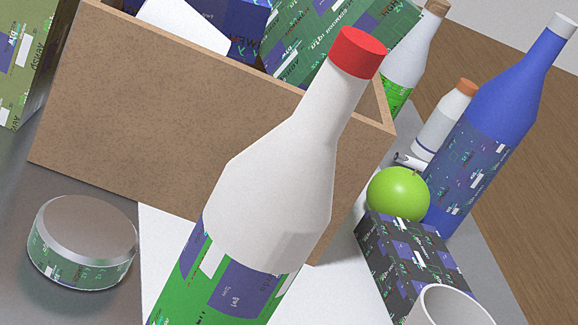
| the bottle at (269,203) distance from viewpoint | 44.5 centimeters |
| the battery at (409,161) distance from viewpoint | 106.5 centimeters |
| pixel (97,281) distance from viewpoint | 59.3 centimeters |
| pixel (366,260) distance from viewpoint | 81.6 centimeters |
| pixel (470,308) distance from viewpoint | 65.4 centimeters |
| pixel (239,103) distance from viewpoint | 66.6 centimeters |
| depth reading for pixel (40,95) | 75.4 centimeters |
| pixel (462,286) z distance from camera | 79.5 centimeters |
